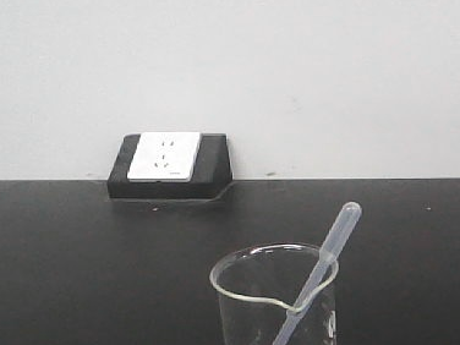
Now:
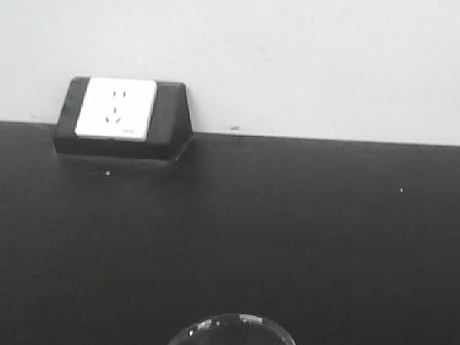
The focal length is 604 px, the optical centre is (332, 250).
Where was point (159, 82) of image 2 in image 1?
[203, 134]
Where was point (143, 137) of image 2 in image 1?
[188, 178]
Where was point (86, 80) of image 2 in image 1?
[137, 135]
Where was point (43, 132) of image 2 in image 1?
[98, 185]
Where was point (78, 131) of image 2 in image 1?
[130, 176]
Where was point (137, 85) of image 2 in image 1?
[183, 135]
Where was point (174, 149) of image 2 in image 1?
[215, 188]
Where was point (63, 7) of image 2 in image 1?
[120, 74]
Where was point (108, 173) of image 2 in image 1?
[156, 209]
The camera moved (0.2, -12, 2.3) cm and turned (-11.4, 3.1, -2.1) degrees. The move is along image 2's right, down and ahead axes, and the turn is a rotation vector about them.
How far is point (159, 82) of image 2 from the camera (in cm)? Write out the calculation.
Same point in image 1: (203, 134)
Lens distortion: small
With the camera's turn undone = (203, 134) rotated by (11.4, -3.1, 2.1) degrees = (166, -6)
Disparity in y = -6 − 82 = -88 px
Pixels from centre = -6 − 250 = -256 px
Depth = (focal length × move down − pixels from centre × move ahead) ÷ disparity = (604 × (-12) − (-256) × 2.3) ÷ (-88) = (-7248 − (-588.8)) ÷ (-88) = -6659.2 ÷ (-88) = 75.7 cm
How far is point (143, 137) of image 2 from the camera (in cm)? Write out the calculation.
Same point in image 1: (188, 178)
Lens distortion: small
With the camera's turn undone = (188, 178) rotated by (11.4, -3.1, 2.1) degrees = (150, 43)
Disparity in y = 43 − 137 = -94 px
Pixels from centre = 43 − 250 = -207 px
Depth = (focal length × move down − pixels from centre × move ahead) ÷ disparity = (604 × (-12) − (-207) × 2.3) ÷ (-94) = (-7248 − (-476.1)) ÷ (-94) = -6771.9 ÷ (-94) = 72.0 cm
